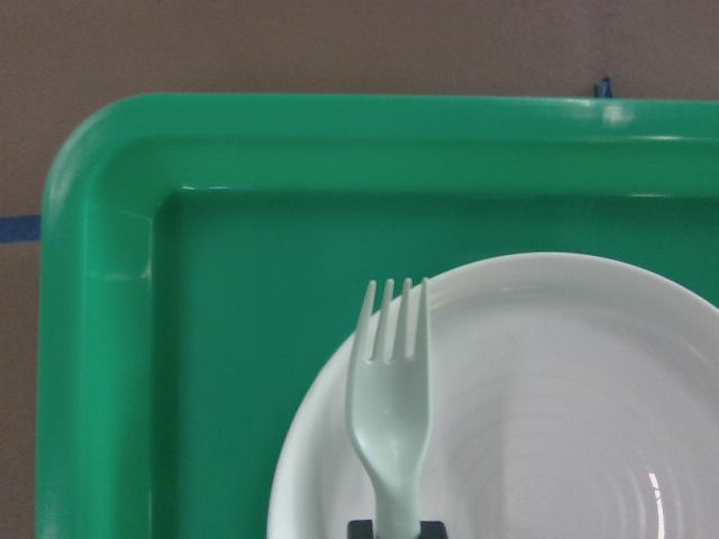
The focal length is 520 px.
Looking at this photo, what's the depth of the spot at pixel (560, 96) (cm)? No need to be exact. It's about 21 centimetres away.
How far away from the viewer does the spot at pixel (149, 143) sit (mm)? Depth: 166 millimetres.
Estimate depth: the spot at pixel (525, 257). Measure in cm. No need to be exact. 18 centimetres.
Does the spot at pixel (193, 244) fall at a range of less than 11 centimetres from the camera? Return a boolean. false
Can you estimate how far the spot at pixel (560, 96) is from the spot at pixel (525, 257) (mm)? I get 79 millimetres.
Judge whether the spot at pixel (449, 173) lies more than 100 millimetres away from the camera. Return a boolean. true
